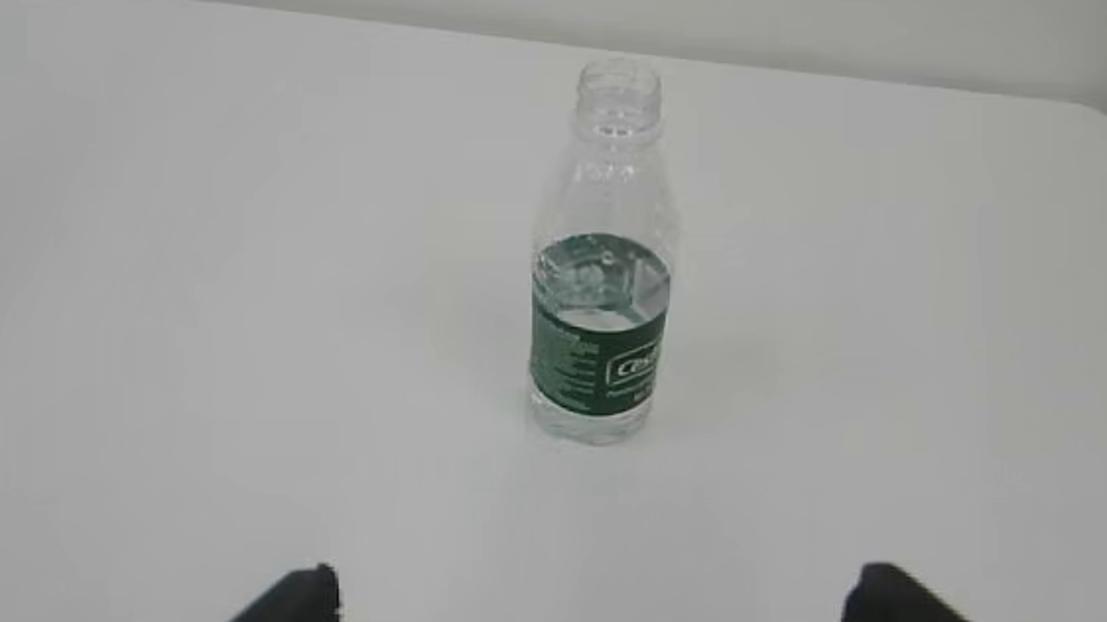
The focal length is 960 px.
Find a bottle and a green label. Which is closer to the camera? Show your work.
Bottle: at (605, 233), depth: about 36.3 cm
Green label: at (597, 373), depth: about 40.3 cm
Depths: 36.3 < 40.3
Closer to the camera: bottle
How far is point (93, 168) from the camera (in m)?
0.544
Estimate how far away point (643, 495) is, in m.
0.430
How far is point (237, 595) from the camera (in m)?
0.388
